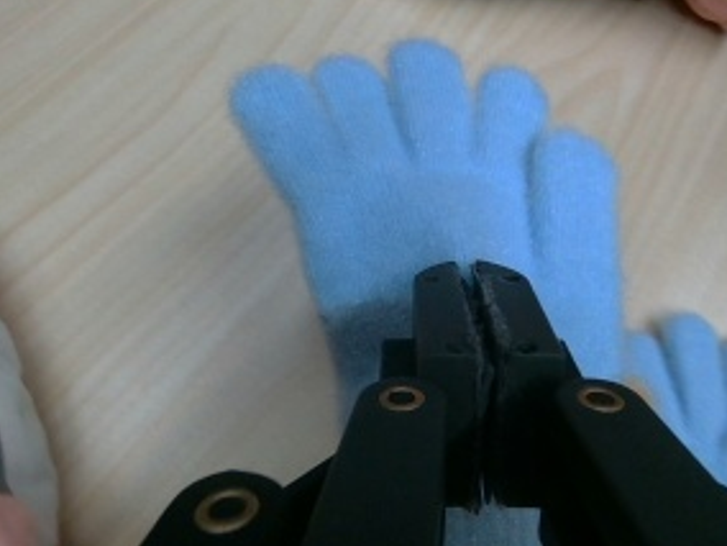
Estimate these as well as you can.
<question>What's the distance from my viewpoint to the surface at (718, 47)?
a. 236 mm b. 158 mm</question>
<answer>a. 236 mm</answer>
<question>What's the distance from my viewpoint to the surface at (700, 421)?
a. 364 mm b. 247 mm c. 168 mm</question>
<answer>c. 168 mm</answer>
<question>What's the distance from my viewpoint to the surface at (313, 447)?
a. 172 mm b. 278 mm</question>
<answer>a. 172 mm</answer>
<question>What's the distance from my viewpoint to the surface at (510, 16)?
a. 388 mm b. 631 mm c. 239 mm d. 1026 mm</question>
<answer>c. 239 mm</answer>
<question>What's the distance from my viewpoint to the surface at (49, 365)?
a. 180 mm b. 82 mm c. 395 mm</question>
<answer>a. 180 mm</answer>
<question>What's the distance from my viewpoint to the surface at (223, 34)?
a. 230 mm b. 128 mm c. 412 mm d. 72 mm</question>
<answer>a. 230 mm</answer>
